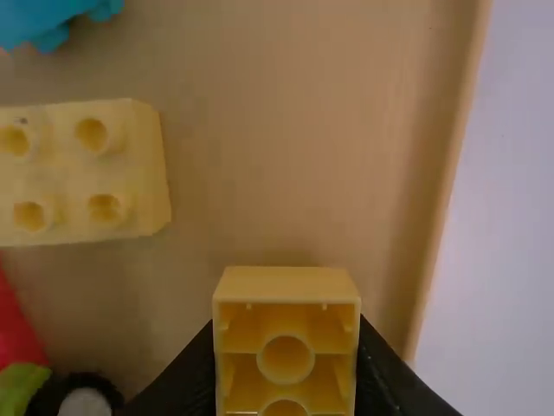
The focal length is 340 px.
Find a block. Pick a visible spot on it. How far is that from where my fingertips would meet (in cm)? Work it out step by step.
Where the fingertips would meet: pixel (286, 334), depth ≈ 9.5 cm
Block: pixel (287, 321), depth ≈ 7.4 cm
Forward = object depth - fingertip depth = 7.4 - 9.5 = -2.1 cm
Right of the fingertips ≈ 0.0 cm
Down from the fingertips ≈ -1.0 cm
Distance = √(forward² + right² + down²) = √((-2.1)² + 0.0² + (-1.0)²) = 2.3 cm
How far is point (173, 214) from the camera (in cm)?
9.8
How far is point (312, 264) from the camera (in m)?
0.10
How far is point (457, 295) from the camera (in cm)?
10.7
